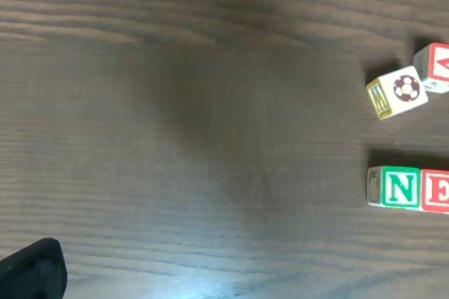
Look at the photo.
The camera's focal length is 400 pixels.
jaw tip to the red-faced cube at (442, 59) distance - 26.8 centimeters
